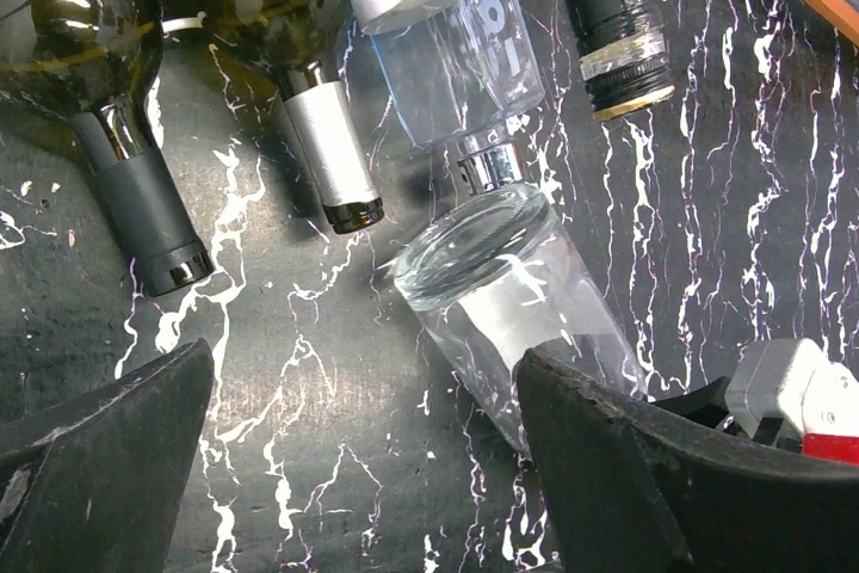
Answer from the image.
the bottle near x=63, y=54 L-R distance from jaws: 0.108m to the left.
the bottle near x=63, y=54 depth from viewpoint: 0.185m.
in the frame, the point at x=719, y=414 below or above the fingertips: Below.
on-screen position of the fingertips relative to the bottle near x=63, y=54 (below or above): Below.
